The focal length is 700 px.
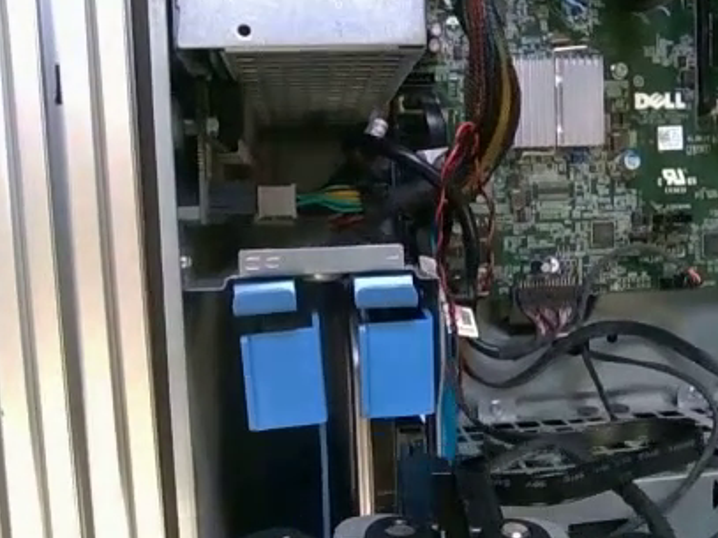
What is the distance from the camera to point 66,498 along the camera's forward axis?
33.5 cm

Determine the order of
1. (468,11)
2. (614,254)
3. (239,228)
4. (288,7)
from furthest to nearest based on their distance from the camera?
1. (614,254)
2. (468,11)
3. (239,228)
4. (288,7)

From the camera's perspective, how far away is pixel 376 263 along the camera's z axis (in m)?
0.187

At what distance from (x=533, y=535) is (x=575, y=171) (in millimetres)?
256

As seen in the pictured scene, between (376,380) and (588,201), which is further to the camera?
(588,201)

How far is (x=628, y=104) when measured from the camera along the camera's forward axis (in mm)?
330

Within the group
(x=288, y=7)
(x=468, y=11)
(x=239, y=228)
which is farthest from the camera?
(x=468, y=11)

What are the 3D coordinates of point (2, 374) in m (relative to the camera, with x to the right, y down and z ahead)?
(-0.166, 0.049, 0.329)

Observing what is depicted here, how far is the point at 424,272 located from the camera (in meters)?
0.192

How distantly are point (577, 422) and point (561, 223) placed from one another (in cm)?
10.1

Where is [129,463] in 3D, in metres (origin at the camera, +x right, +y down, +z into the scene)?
(-0.110, 0.093, 0.338)

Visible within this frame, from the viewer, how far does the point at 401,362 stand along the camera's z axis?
0.189 metres

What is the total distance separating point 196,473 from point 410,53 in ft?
0.400

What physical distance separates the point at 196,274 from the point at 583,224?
8.24 inches

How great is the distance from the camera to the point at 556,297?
32.8 centimetres

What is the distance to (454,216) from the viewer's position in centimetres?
27.4

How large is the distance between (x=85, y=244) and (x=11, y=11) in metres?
0.111

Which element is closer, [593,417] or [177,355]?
[177,355]

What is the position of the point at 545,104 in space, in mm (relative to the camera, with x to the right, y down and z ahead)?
(87, -76, 320)

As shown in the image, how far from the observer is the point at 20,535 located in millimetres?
333

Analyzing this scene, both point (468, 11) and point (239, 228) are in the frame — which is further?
point (468, 11)

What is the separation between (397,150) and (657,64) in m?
0.164

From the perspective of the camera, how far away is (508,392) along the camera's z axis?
1.136 feet
